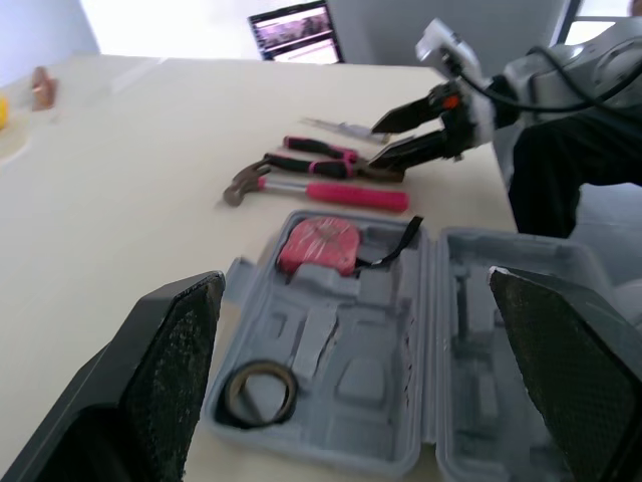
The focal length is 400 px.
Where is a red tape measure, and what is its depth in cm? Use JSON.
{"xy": [319, 246], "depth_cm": 31.1}
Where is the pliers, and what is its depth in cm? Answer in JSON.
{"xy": [319, 151], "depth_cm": 45.0}
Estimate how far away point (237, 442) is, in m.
0.21
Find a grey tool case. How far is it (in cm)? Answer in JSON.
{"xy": [482, 351], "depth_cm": 24.2}
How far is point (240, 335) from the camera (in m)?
0.24
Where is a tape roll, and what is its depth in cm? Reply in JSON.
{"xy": [259, 393], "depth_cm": 22.0}
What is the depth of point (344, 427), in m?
0.21
